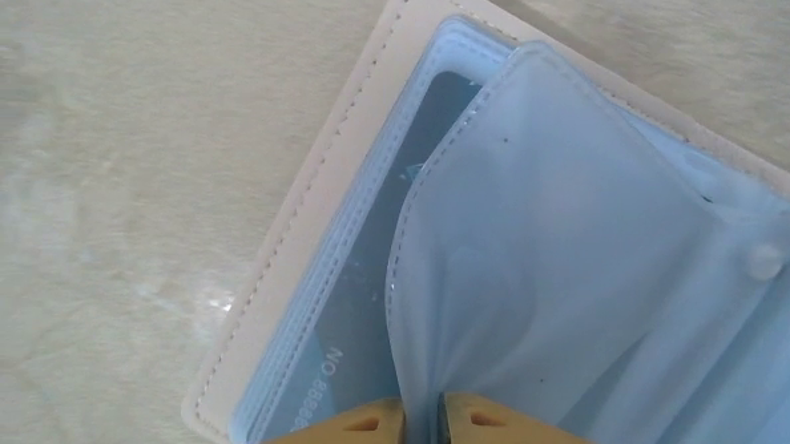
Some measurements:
Prompt: In the direction the fingers point, how far is the dark card at 353,314 ahead of the jaws? Answer in a sentence.
Response: The fingertips would come level with the dark card at 353,314 after a forward move of 1.7 cm.

Prompt: How big is the gap between the gripper tips and the card holder at 295,234? Answer in a sentence.
Response: Measured from the fingertips, the card holder at 295,234 is 4.6 cm away.

Prompt: How much should the hand move up or down, in its own frame, to line up with the dark card at 353,314? Answer in a sentence.
Response: In tool coordinates, the vertical delta from the gripper's pointing axis to the dark card at 353,314 is 1.1 cm up.

Prompt: The dark card at 353,314 sideways from the fingers: how far? Answer in a sentence.
Response: The left/right gap between the gripper fingers and the dark card at 353,314 measures 1.5 cm to the left.

